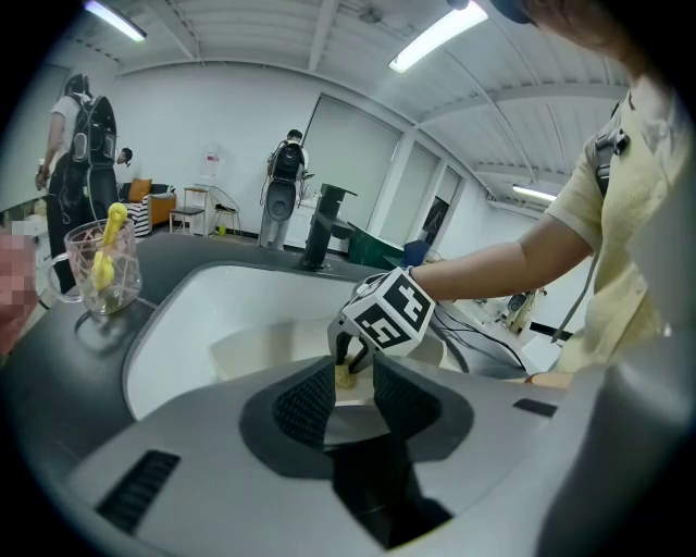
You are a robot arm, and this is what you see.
The z-distance from the camera to pixel (450, 170) is 2.94 metres.
In this image, the depth of pixel (382, 211) is roughly 2.92 metres.
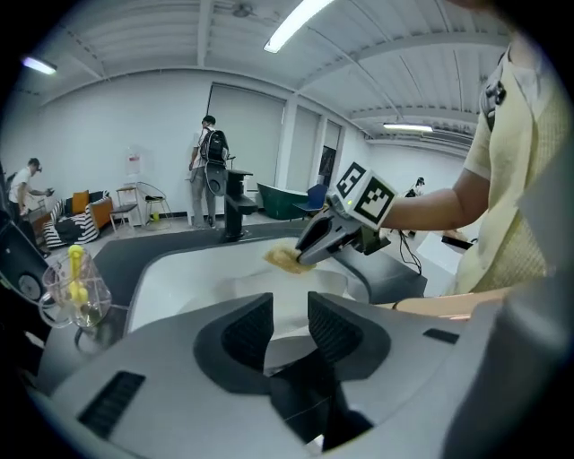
The z-distance from the camera to pixel (318, 181) is 3.81 metres.
In this image, the depth of pixel (307, 184) is roughly 3.51 metres.
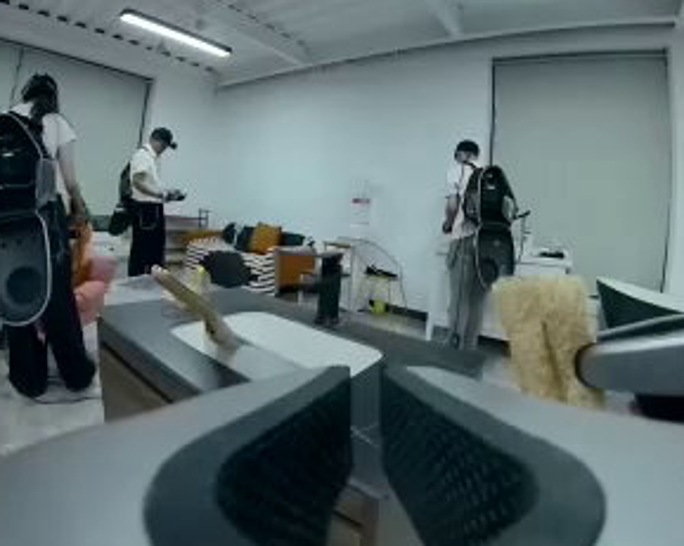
The z-distance from the camera to pixel (117, 62) is 3.62 metres.
In this image, the depth of pixel (294, 161) is roughly 4.17 metres.
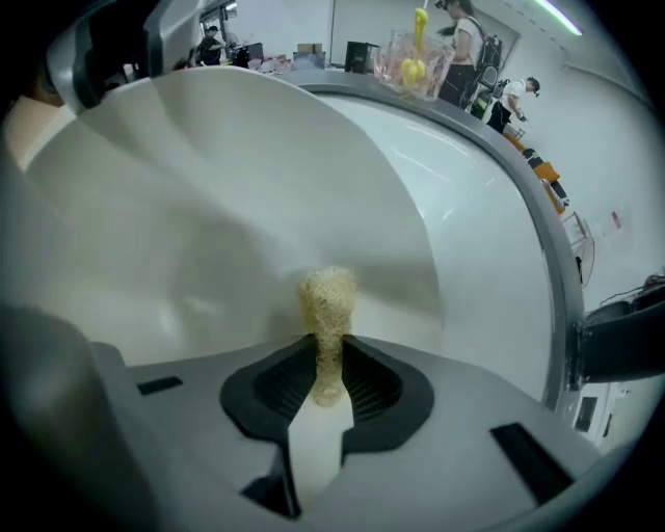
The z-distance from the camera to pixel (397, 142) is 0.14 metres.
In this image, the depth of pixel (426, 241) is roughly 0.15 metres.
